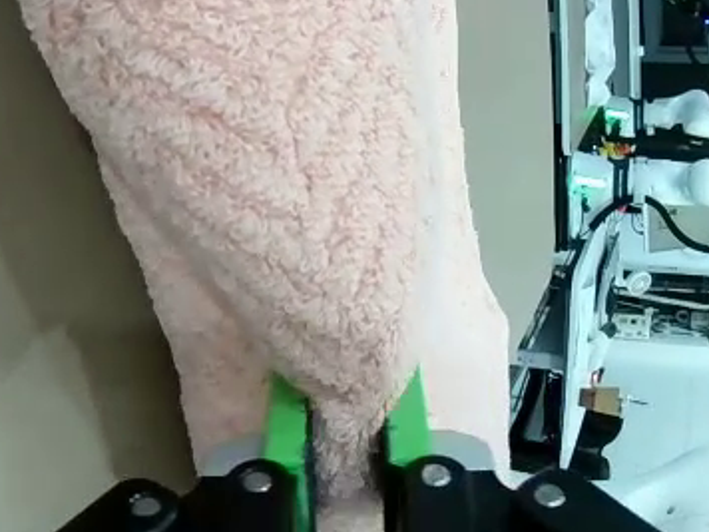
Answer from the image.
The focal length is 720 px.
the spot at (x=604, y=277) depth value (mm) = 2134
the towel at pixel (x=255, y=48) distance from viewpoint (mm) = 107
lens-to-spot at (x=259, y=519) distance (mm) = 97
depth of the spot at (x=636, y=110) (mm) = 2305
